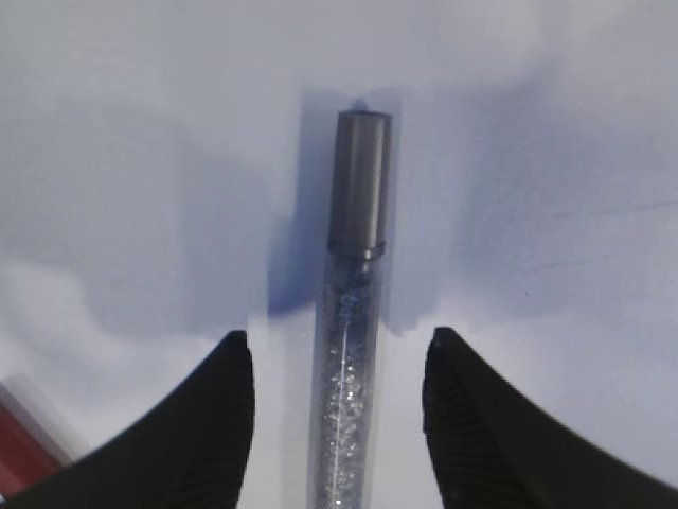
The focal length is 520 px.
As far as I can tell, point (346, 105) is 0.12 meters from the camera.
The scene depth at point (114, 339) is 0.14 meters.
The range from the camera to point (650, 269) is 0.14 meters.
Measured from the camera, point (77, 408) is 0.14 meters away.
Point (463, 277) is at a depth of 0.14 meters.
Between point (77, 408) and point (346, 105), the distance is 0.11 meters.
The z-distance from the camera to point (254, 361) is 0.14 meters.
